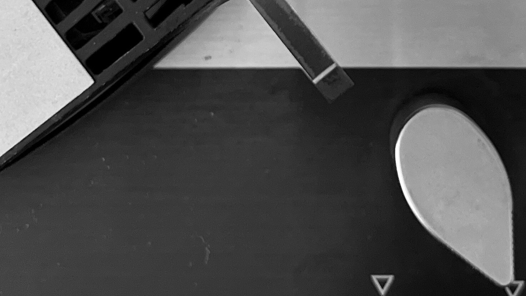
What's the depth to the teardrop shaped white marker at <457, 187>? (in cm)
15.0 centimeters

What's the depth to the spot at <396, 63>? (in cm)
16.8 centimeters

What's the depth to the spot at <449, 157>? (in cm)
15.1 centimeters

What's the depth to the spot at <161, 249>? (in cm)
17.1 centimeters

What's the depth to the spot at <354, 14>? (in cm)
16.7 centimeters

